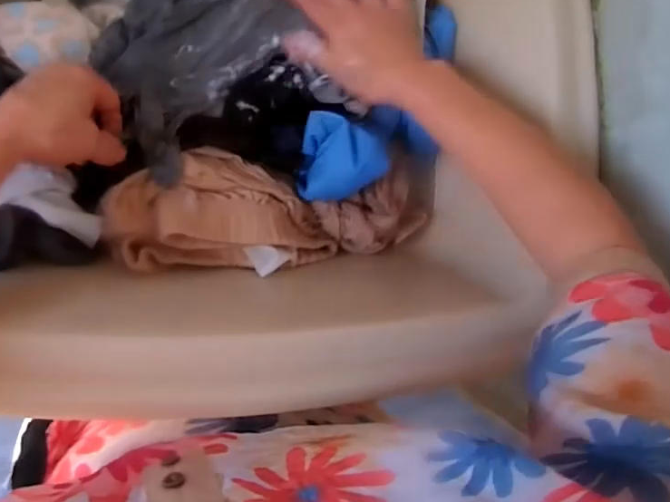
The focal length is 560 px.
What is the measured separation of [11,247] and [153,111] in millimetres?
146

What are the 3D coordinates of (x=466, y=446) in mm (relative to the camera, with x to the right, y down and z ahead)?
(66, 93, 249)

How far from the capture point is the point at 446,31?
0.493m

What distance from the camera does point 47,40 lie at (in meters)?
0.355

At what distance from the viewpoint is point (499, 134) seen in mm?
412

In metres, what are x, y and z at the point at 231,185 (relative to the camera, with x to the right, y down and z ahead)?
(-0.079, -0.050, 0.419)

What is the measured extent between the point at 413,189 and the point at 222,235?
206 millimetres

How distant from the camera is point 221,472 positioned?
265 millimetres

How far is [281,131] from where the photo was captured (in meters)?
0.458

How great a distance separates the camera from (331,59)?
42.9cm

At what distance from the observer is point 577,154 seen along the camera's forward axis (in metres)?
0.419

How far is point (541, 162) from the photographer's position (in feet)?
1.296

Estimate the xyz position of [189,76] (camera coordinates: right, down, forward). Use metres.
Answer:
(-0.112, -0.137, 0.411)

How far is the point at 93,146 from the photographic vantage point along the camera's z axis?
0.332m
